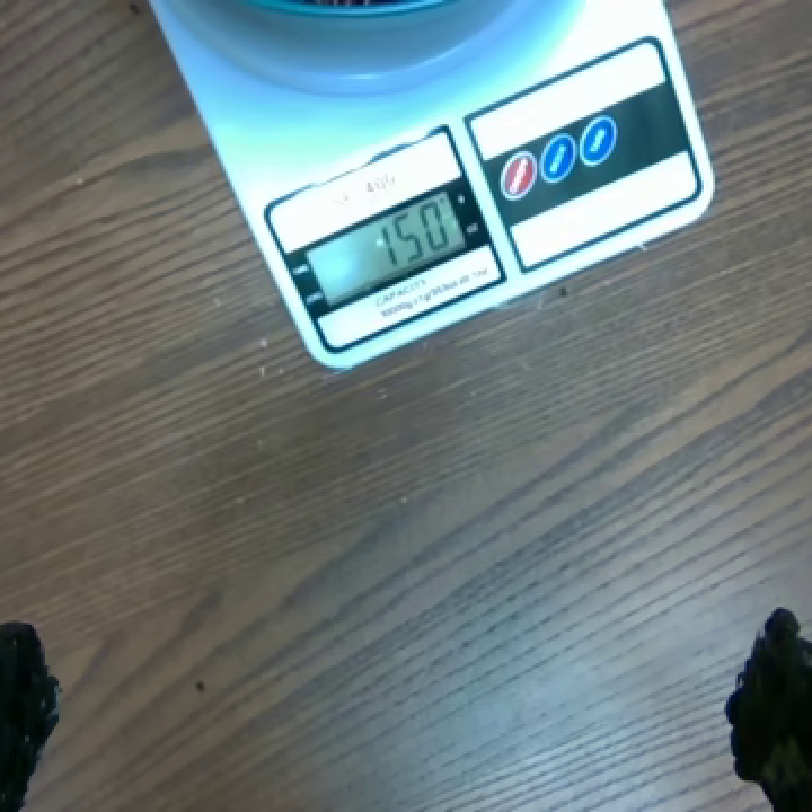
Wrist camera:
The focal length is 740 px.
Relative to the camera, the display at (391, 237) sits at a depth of 25.2 cm.
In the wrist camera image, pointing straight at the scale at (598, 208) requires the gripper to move up.
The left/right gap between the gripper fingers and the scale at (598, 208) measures 6.6 cm right.
